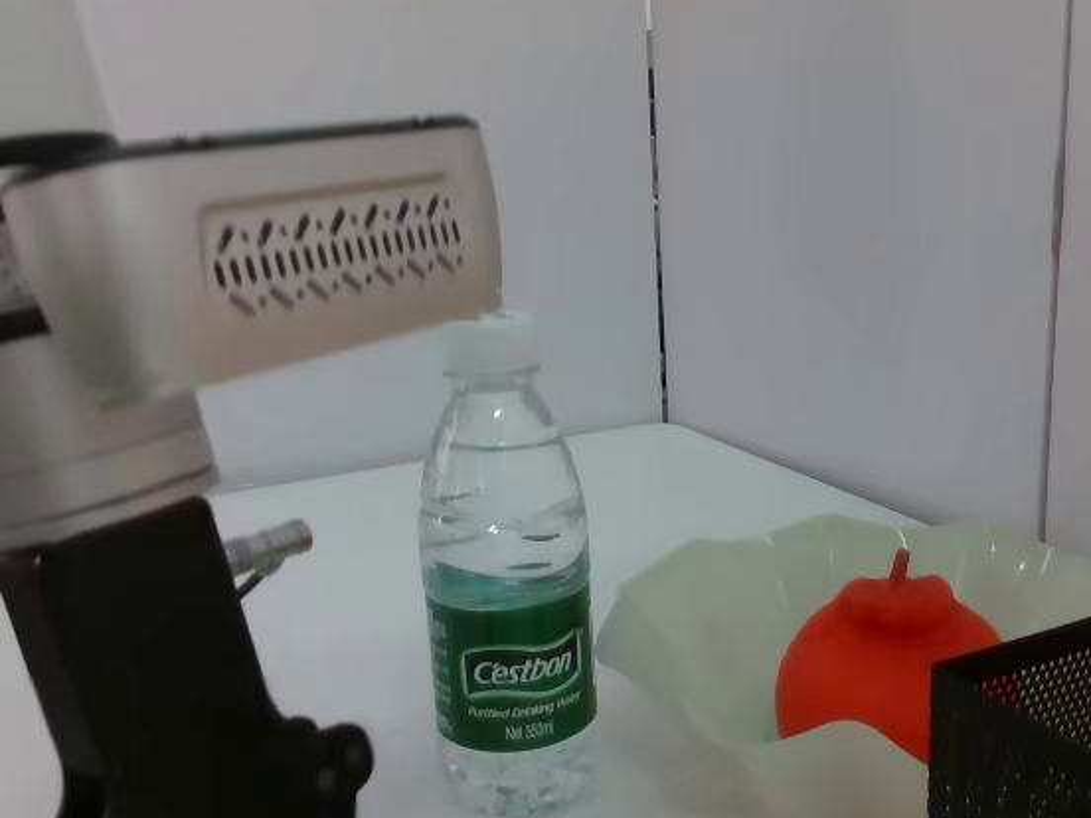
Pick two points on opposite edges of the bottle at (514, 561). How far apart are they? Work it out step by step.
Real span ≈ 5.8 cm
Endpoints: (422, 568), (588, 557)
Span in pixels = √((588 − 422)² + (568 − 557)²) = 166 px
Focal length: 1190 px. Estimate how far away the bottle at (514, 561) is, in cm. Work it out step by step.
Distance = focal length × real span / span in pixels = 1190 × 5.8 / 166 = 41.6 cm
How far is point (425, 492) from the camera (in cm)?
41.6
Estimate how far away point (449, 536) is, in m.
0.409
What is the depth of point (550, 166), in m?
0.915
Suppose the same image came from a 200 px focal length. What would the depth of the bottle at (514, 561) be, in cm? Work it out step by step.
Distance = focal length × real span / span in pixels = 200 × 5.8 / 166 = 7.0 cm
